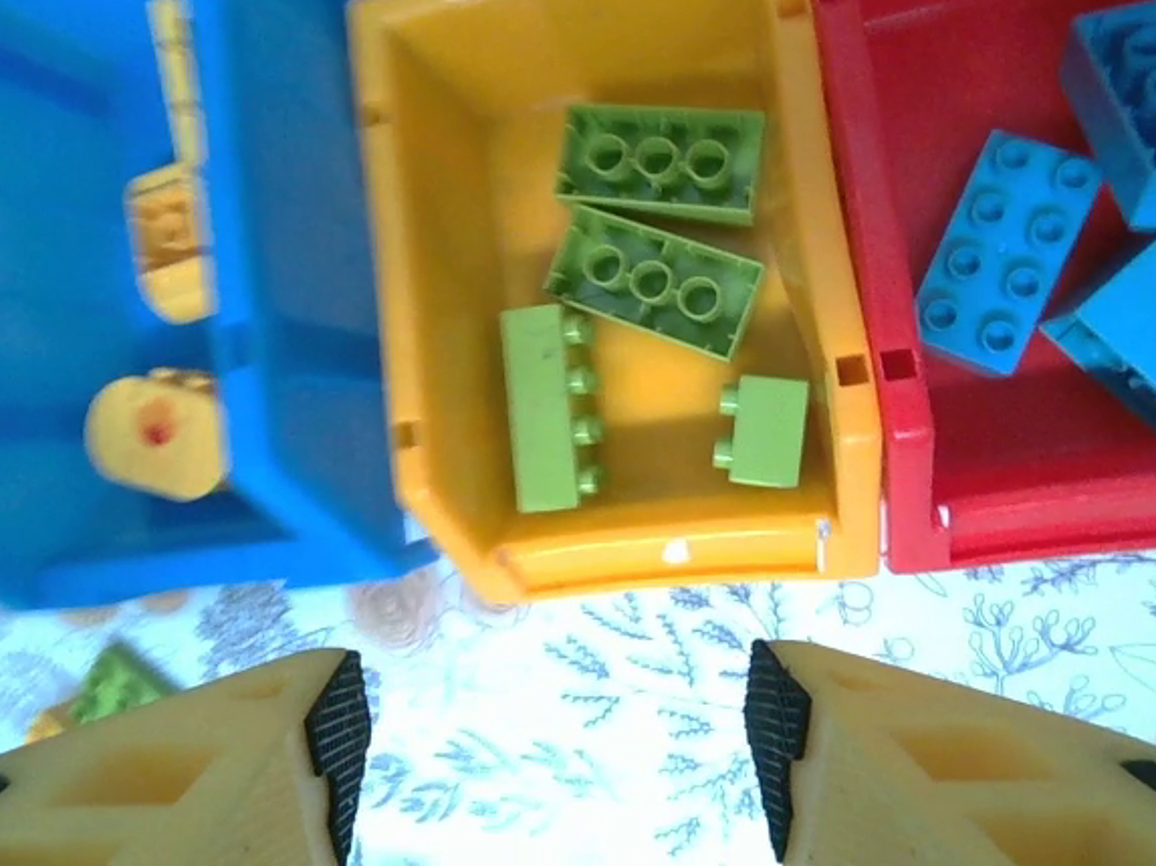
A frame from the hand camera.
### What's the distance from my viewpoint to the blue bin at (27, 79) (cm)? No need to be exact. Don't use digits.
Thirty centimetres.

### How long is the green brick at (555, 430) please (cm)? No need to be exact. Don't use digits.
Six centimetres.

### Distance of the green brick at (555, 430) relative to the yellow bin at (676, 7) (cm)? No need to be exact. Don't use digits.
Thirteen centimetres.

